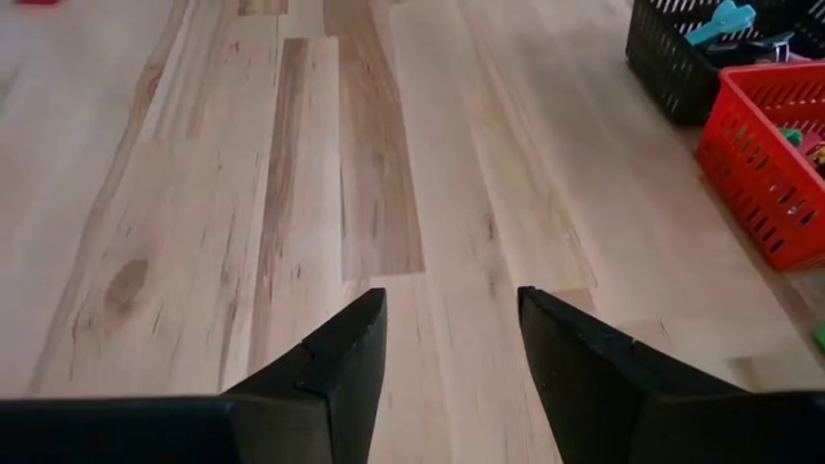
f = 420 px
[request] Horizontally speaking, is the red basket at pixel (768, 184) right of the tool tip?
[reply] yes
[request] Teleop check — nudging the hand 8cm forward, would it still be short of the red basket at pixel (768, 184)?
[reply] yes
